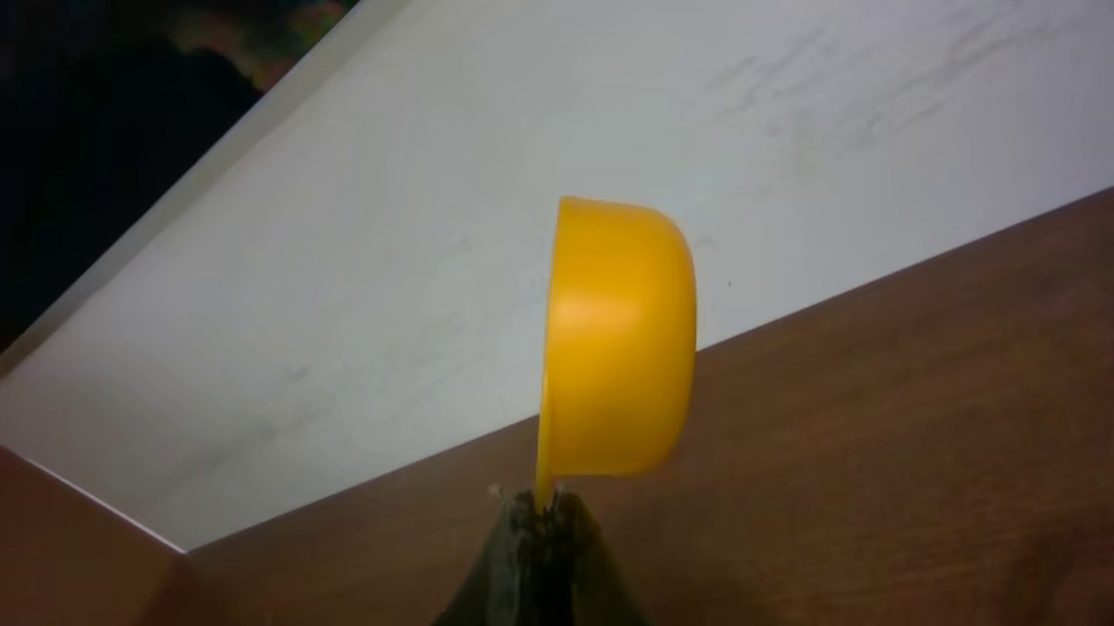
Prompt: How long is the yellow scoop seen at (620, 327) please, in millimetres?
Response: I'd put the yellow scoop seen at (620, 327) at 50 millimetres.

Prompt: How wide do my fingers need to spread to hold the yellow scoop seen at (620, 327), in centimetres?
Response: I'd put it at 2.6 centimetres.

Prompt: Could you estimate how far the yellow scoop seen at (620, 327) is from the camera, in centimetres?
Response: About 9.3 centimetres.

